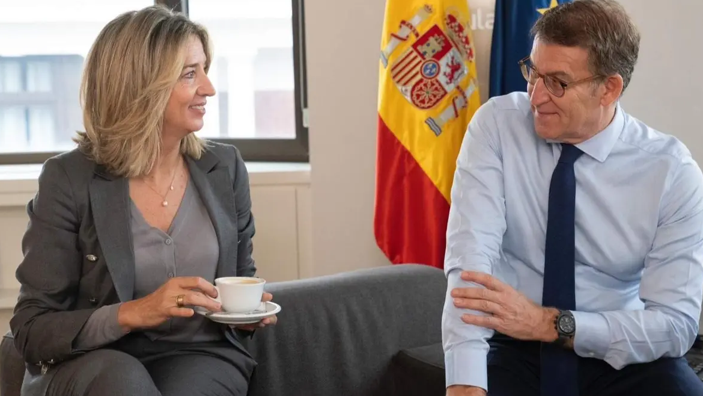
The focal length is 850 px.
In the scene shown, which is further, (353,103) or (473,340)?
(353,103)

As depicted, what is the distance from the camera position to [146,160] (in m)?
1.91

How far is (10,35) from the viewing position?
140 inches

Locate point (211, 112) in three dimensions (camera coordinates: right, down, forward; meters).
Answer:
(-0.58, -0.36, 3.53)

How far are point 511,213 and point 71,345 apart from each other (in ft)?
3.14

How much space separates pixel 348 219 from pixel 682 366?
5.32ft

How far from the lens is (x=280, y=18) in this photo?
3477 millimetres

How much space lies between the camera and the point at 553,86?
1.77 metres

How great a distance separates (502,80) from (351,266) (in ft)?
2.96

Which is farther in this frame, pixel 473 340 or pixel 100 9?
pixel 100 9

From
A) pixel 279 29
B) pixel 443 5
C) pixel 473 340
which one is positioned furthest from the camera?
pixel 279 29

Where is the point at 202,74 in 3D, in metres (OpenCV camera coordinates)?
(-0.35, -0.29, 2.00)

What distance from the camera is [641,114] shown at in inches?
121

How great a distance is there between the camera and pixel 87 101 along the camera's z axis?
6.34 feet

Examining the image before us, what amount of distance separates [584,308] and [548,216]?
0.74ft

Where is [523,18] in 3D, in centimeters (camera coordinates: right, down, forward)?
(57, -59, 278)

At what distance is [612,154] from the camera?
1837 mm

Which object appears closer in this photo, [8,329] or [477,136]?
[477,136]

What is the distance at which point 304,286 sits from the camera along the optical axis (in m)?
2.15

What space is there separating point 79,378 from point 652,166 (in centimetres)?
125

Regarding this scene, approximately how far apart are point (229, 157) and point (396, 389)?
2.33ft

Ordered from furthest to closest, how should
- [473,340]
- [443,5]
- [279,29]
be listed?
[279,29], [443,5], [473,340]

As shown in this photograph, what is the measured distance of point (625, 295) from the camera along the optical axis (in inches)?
73.2
